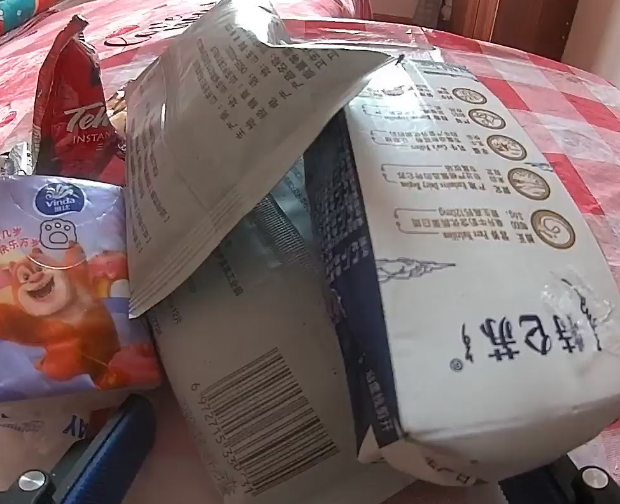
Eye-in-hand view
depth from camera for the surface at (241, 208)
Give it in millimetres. Its depth is about 92 mm.
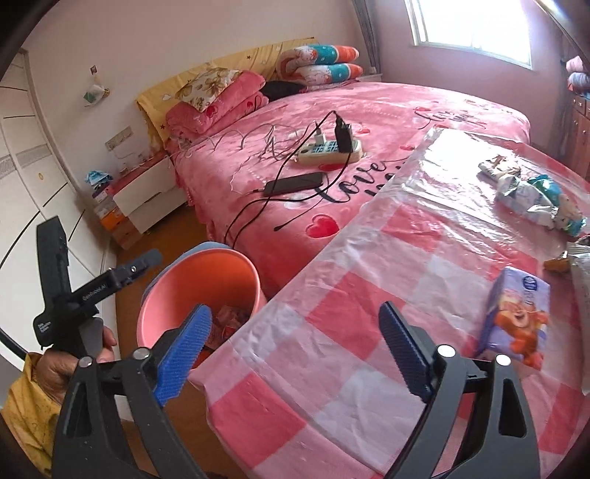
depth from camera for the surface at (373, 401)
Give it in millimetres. Its depth is about 112 mm.
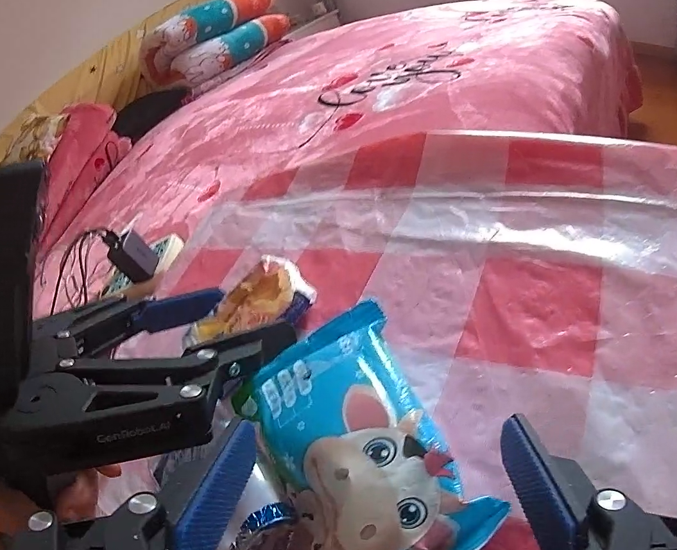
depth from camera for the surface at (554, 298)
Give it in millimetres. Its depth is about 149 mm.
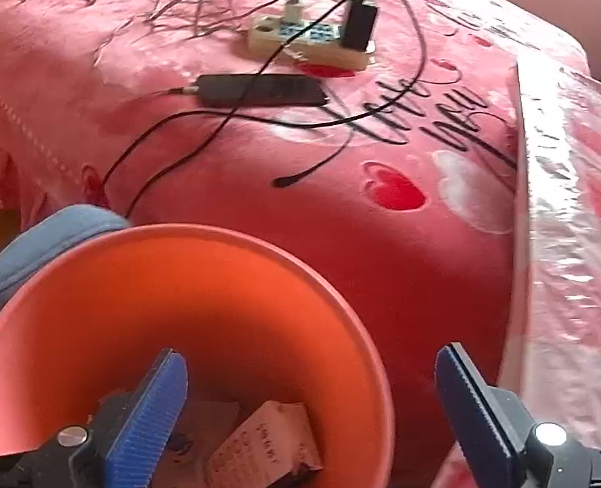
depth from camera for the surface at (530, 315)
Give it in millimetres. Its depth is about 164 mm.
